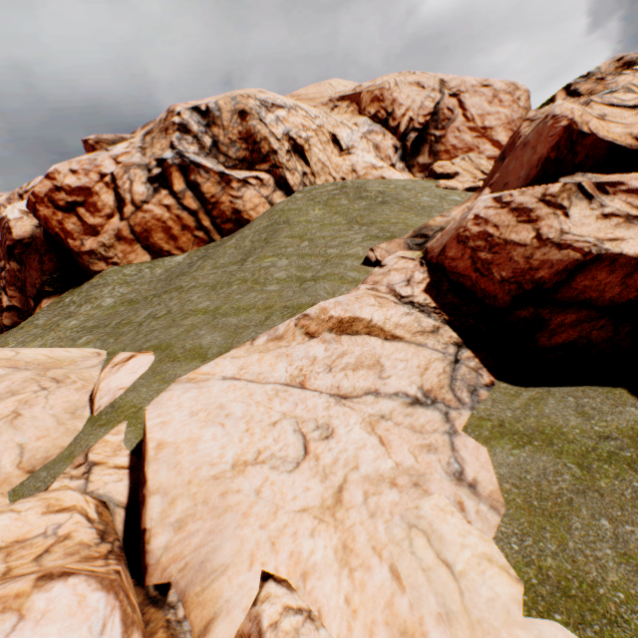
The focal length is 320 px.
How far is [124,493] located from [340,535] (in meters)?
4.71

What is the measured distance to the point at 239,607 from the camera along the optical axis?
4.06 m

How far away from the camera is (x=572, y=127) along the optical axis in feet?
31.1

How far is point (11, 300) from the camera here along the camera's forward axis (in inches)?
1454

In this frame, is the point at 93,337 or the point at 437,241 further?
the point at 93,337

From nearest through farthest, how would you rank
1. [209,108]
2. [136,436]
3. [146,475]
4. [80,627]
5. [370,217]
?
[80,627], [146,475], [136,436], [370,217], [209,108]

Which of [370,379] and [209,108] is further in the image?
[209,108]

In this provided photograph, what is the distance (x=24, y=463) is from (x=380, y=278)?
1191 cm

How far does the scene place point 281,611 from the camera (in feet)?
12.9

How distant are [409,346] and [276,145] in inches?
1237

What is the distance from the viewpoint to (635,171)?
955 cm

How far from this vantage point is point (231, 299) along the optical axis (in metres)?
15.7

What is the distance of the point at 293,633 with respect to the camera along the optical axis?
12.3ft

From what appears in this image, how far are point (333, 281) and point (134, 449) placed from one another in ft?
31.8

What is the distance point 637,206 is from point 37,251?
48297 millimetres

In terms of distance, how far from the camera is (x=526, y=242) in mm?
8617

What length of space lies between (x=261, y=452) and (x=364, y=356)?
3.89 meters

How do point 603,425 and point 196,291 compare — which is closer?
point 603,425

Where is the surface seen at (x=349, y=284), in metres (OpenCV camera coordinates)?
(1.36, -1.54, 14.25)

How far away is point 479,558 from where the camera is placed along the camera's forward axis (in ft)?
16.2

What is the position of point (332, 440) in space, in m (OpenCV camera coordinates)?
(0.29, 2.63, 6.93)

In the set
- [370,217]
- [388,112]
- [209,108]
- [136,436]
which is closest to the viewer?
[136,436]

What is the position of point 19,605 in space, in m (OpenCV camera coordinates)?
(-2.78, 2.66, 2.96)
